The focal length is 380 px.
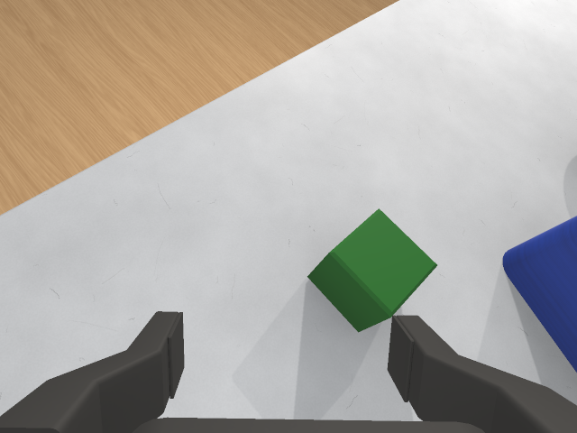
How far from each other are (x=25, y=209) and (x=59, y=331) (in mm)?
66

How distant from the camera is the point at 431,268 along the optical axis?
182 millimetres

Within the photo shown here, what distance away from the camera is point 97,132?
112.5 cm

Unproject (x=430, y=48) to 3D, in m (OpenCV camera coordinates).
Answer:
(0.117, -0.140, 0.325)

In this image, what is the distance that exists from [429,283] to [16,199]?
3.636 ft

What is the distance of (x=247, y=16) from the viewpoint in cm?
152.6

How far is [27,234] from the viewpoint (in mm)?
179

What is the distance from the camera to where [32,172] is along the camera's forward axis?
1017 mm

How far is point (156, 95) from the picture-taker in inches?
48.87

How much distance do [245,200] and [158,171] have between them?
0.05 meters

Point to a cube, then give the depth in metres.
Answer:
(371, 271), 0.173 metres

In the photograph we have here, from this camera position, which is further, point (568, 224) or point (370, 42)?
point (370, 42)

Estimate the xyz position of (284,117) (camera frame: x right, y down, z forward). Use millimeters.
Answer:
(-3, -66, 253)

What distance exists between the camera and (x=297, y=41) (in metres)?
1.53

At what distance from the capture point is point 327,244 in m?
0.22

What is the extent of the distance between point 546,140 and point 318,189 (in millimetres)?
196
